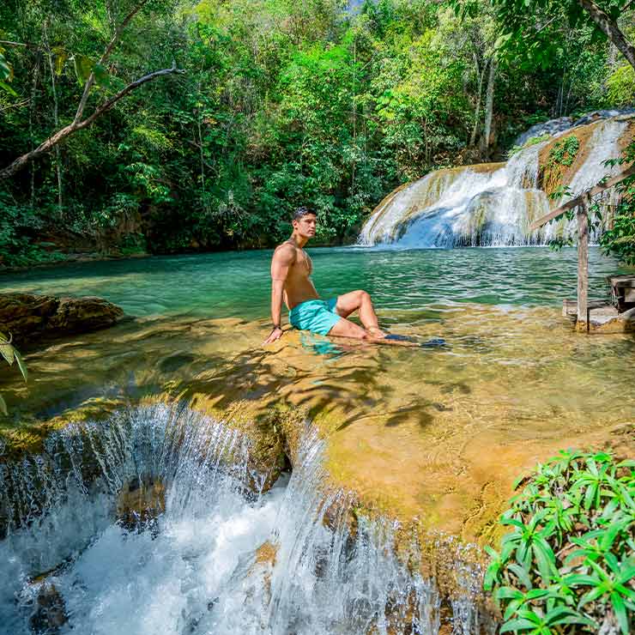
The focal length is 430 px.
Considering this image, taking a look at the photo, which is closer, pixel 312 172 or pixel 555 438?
pixel 555 438

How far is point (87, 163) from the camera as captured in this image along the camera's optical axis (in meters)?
15.5

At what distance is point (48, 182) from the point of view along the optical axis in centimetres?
1531

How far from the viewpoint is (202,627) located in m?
2.48

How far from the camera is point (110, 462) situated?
11.2ft

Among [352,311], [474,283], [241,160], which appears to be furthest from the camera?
[241,160]

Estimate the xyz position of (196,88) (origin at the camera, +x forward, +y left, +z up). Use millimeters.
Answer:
(18734, 5222, 9905)

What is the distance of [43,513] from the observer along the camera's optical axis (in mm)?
3148

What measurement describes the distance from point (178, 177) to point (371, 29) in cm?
1906

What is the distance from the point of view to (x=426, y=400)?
122 inches

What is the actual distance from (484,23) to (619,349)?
2290 cm

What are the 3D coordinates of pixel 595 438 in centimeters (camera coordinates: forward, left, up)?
(222, -143, -62)

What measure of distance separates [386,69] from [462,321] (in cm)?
2338

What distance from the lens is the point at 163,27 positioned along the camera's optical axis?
18422 mm

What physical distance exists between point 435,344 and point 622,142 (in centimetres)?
1449

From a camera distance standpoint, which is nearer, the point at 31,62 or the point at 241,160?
the point at 31,62

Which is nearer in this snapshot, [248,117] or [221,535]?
[221,535]

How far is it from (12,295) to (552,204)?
15.4 meters

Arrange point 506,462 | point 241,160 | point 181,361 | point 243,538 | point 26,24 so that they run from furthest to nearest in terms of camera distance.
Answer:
1. point 241,160
2. point 26,24
3. point 181,361
4. point 243,538
5. point 506,462

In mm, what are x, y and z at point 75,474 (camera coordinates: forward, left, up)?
(3293, 1839, -1192)

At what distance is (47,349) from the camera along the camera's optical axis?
4891mm

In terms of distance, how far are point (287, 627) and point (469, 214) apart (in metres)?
15.6

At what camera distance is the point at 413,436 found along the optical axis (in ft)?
8.57
